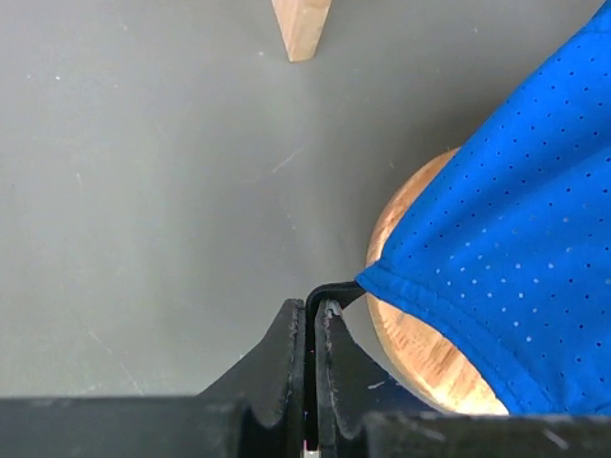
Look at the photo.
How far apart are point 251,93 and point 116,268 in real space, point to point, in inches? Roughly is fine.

5

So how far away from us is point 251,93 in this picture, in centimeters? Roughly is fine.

28

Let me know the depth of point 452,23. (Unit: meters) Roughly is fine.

0.31

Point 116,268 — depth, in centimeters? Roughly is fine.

26

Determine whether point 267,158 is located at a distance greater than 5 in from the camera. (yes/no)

yes

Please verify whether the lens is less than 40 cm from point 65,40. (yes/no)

yes

